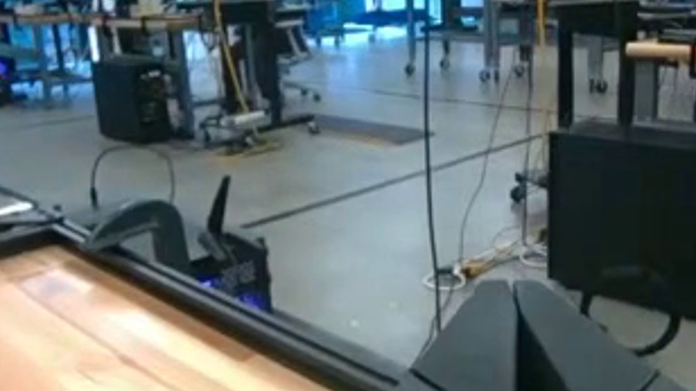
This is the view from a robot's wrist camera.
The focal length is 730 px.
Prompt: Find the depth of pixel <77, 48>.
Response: around 21.6 ft

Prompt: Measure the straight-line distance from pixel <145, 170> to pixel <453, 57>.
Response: around 9.9 ft

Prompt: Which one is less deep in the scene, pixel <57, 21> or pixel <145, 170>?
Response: pixel <145, 170>

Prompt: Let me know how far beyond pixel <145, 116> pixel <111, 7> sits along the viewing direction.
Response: around 2.9 ft

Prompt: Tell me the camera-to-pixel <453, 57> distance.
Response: around 21.0 ft

